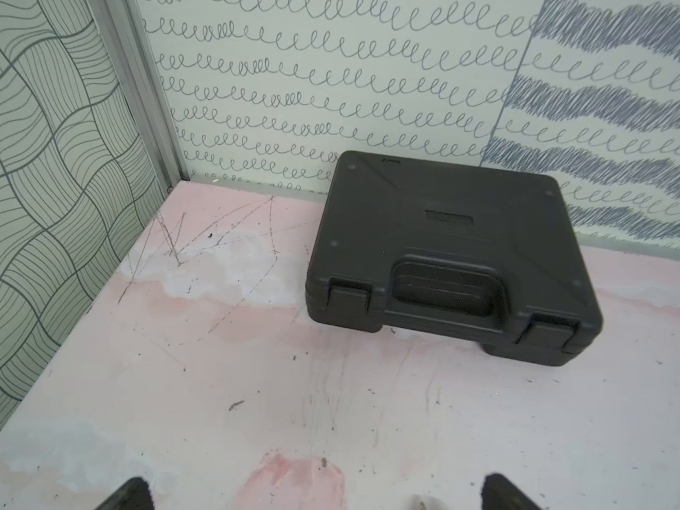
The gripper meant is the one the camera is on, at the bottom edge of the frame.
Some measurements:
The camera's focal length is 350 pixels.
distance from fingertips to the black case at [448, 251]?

roughly 9.6 in

